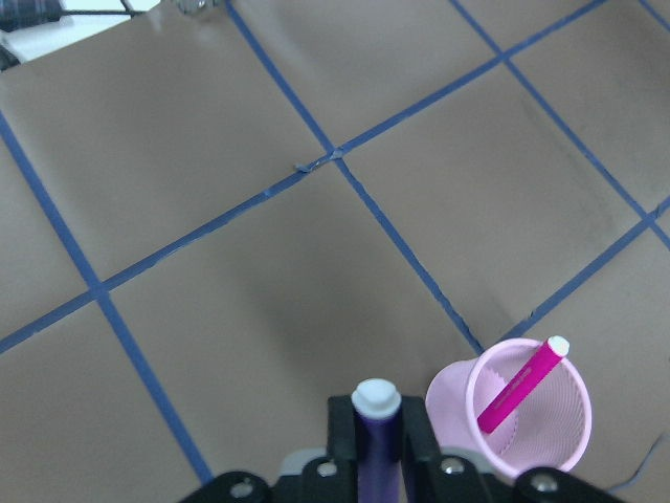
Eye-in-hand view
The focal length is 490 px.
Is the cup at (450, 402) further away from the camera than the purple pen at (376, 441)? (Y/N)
Y

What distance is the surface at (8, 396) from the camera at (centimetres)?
36.8 cm

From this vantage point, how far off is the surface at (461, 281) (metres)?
0.457 m

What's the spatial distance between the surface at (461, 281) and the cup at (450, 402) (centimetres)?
13.3 cm

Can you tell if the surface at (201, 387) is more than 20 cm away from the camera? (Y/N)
Y

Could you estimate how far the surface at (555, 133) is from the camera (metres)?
0.533 m

